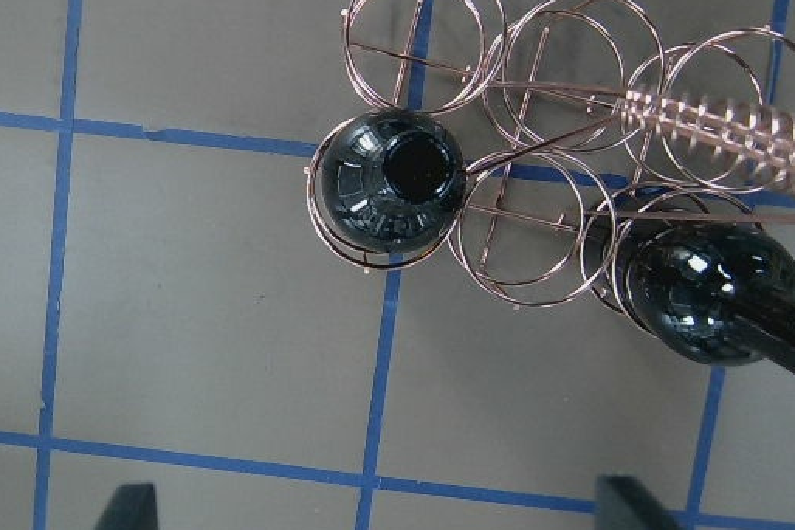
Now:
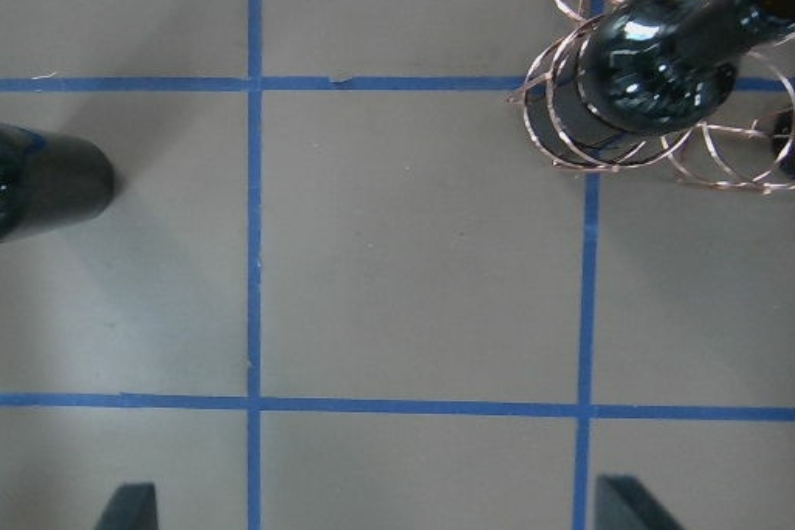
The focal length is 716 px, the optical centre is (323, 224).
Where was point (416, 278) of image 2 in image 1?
[213, 335]
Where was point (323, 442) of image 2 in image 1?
[109, 487]
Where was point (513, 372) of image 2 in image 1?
[302, 437]
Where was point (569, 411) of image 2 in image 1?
[353, 480]
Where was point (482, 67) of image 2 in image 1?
[296, 132]
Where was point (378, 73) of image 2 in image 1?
[192, 127]
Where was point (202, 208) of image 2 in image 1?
[4, 244]
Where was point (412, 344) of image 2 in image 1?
[205, 400]
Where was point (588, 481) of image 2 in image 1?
out of view
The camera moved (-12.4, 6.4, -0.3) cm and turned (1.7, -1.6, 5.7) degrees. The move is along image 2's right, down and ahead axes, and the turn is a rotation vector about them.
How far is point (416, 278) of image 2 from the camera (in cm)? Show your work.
In image 1: (213, 335)
Lens distortion: small
With the camera's turn undone = (213, 335) rotated by (-1.7, 1.6, -5.7) degrees = (245, 366)
Shift in x = 245 - 416 = -171 px
Pixels from centre = 245 - 323 = -78 px
Depth = (focal length * move right - pixels from centre * move ahead) / shift = (716 * (-12.4) - (-78) * (-0.3)) / (-171) = (-8878.4 - 23.4) / (-171) = -8901.8 / (-171) = 52.1 cm
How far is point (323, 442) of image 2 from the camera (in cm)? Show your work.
In image 1: (109, 487)
Lens distortion: small
With the camera's turn undone = (109, 487) rotated by (-1.7, 1.6, -5.7) degrees = (156, 528)
Shift in x = 156 - 323 = -167 px
Pixels from centre = 156 - 323 = -167 px
Depth = (focal length * move right - pixels from centre * move ahead) / shift = (716 * (-12.4) - (-167) * (-0.3)) / (-167) = (-8878.4 - 50.1) / (-167) = -8928.5 / (-167) = 53.5 cm
